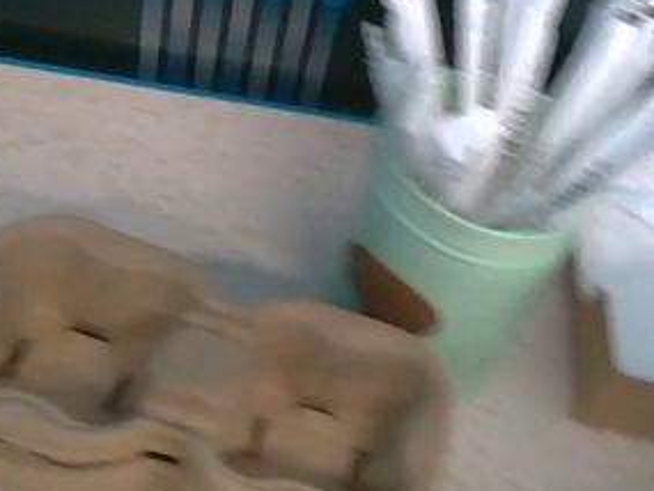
Question: Say which is more distant from the camera: the spot at pixel <636, 395> or the spot at pixel <478, 297>. Tell me briefly.
Answer: The spot at pixel <636, 395> is the farther one.

Question: Judge whether the spot at pixel <561, 154> lies more than 60cm away from the camera. Answer yes or no.
Answer: no

Question: How far back from the lens is the pulp cup carrier at <184, 395> in cm? Tell me briefly.
Answer: I'd estimate 36.6cm.

Question: Looking at this photo, what's the depth of the spot at pixel <405, 377> in cm? Tell me briefly.
Answer: I'd estimate 40.5cm.

Question: So how far away from us is the spot at pixel <320, 457> in this picture in cm? Tell me briefly.
Answer: About 40.4cm.

